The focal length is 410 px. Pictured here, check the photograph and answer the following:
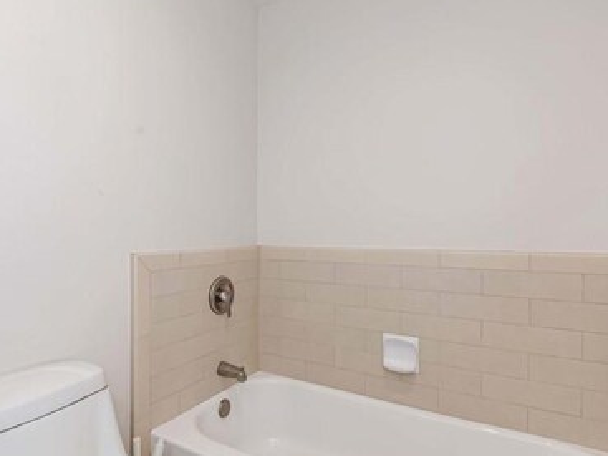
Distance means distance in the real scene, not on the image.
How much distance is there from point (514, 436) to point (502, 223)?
77 centimetres

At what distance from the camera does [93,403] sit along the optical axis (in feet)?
3.42

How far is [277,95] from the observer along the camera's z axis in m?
2.04

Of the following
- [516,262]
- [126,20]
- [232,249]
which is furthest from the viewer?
[232,249]

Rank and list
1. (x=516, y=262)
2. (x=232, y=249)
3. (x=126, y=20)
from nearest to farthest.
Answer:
(x=126, y=20) → (x=516, y=262) → (x=232, y=249)

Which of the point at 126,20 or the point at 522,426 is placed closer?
the point at 126,20

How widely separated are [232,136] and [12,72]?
983 mm

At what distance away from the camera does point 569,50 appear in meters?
1.51

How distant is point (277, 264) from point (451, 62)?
1.15 m

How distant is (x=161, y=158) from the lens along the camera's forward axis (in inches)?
57.9

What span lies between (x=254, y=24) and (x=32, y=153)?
1398mm

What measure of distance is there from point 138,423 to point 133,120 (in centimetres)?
105

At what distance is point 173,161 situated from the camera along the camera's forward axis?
153cm

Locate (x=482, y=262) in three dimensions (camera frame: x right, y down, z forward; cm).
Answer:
(66, 13, 162)

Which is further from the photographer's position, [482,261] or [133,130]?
[482,261]

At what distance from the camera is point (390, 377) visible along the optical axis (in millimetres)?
1772

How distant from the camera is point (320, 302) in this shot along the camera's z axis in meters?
1.92

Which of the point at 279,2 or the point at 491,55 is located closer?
the point at 491,55

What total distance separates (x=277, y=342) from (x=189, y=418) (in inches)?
24.0

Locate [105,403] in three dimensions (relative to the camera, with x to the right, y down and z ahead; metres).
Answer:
(-0.56, 0.49, 1.07)

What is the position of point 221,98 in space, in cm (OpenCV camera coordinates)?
(-39, -58, 180)

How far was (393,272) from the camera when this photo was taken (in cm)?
177

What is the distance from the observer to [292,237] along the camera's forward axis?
2005 millimetres
